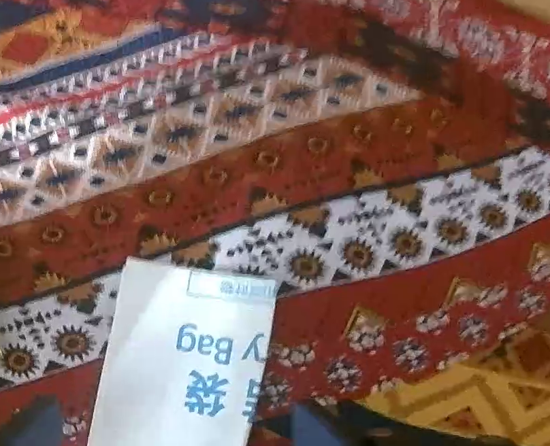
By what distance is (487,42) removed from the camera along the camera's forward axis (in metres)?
0.24

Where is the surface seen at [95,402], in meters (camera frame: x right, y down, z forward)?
(-0.067, 0.068, 0.176)

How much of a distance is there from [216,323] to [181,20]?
0.489 ft

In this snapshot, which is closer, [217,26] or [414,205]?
[414,205]

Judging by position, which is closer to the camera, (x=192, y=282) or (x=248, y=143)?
(x=192, y=282)

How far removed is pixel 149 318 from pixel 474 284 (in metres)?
0.14

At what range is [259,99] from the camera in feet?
0.74

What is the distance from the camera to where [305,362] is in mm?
191

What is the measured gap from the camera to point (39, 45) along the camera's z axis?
0.748ft

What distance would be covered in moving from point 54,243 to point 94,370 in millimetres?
56

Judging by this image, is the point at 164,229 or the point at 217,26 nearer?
the point at 164,229

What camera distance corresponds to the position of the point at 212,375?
18.4cm

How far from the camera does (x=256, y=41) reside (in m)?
0.23

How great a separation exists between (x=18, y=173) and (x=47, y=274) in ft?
0.17

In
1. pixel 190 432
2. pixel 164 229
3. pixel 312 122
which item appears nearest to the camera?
pixel 190 432

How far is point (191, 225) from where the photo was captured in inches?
8.01

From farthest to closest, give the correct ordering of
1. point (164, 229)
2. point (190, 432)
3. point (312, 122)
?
point (312, 122) > point (164, 229) > point (190, 432)

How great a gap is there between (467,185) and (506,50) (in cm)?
8.7

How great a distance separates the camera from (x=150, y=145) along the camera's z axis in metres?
0.21

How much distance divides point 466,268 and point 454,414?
6.1 cm

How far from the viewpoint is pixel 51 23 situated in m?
0.23

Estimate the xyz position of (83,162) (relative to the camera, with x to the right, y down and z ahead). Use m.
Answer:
(-0.082, -0.028, 0.209)

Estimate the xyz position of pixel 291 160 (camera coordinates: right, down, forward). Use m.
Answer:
(0.007, -0.027, 0.215)
